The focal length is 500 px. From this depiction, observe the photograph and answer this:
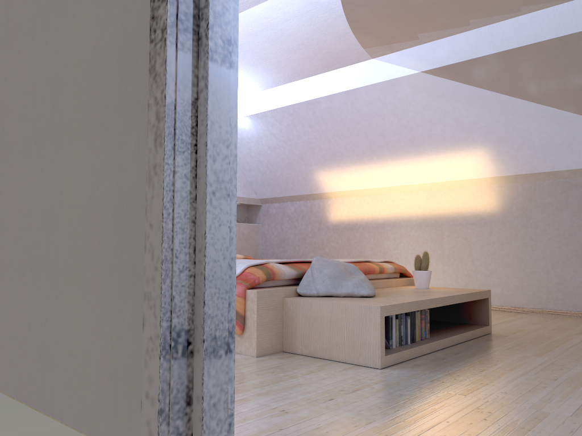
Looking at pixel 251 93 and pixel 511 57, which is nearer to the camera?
pixel 511 57

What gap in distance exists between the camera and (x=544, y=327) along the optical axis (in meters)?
3.86

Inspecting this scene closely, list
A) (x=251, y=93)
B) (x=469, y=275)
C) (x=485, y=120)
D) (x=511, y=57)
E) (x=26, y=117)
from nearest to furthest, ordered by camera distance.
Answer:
(x=26, y=117)
(x=511, y=57)
(x=485, y=120)
(x=469, y=275)
(x=251, y=93)

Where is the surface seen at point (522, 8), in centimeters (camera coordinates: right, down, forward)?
(171, -156, 374)

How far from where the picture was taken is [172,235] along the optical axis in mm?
1098

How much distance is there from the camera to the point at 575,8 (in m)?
3.65

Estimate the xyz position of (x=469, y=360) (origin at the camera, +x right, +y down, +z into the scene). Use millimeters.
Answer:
(948, 755, 2672)

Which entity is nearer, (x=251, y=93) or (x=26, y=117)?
(x=26, y=117)

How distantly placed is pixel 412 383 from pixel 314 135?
12.9 feet

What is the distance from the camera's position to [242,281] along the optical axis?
9.29ft

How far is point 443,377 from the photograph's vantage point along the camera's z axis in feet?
7.53

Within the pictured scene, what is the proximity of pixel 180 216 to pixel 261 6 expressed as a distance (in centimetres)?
305

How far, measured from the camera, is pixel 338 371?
94.8 inches

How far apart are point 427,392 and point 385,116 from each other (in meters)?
3.53

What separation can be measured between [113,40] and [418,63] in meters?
3.49

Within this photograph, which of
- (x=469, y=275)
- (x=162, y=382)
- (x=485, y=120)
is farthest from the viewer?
(x=469, y=275)

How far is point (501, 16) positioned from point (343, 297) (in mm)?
2581

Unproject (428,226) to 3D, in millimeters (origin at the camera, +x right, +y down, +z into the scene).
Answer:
(1485, 95, 5429)

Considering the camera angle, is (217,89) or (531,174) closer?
(217,89)

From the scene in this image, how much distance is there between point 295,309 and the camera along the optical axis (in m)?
2.83

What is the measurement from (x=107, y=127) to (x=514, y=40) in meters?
3.54

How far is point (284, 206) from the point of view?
6.83 meters

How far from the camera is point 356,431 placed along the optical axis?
1600 millimetres
